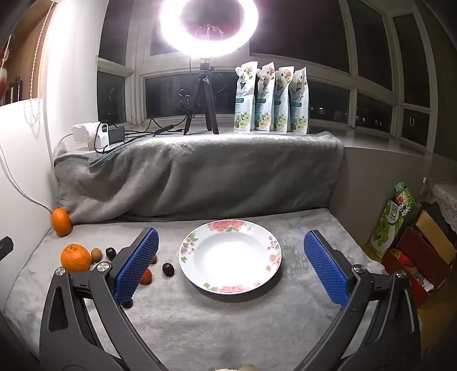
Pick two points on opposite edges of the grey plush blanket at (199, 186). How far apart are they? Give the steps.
Actual size: about 19.9 cm
Endpoints: (198, 135), (200, 219)
Size in the image = sqrt((200 - 198)^2 + (219 - 135)^2) = 84 px
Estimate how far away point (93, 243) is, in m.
0.305
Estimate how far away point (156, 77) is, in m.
0.937
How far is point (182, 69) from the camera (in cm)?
90.2
